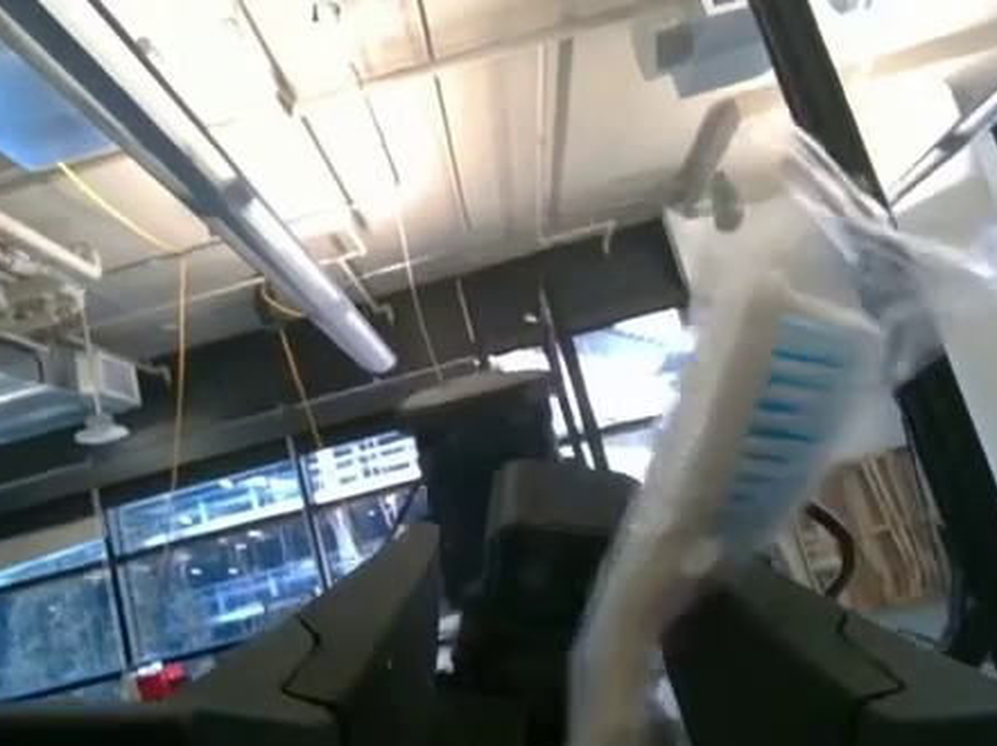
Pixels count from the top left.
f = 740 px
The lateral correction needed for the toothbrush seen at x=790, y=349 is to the right.
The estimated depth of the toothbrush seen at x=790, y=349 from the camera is three inches.
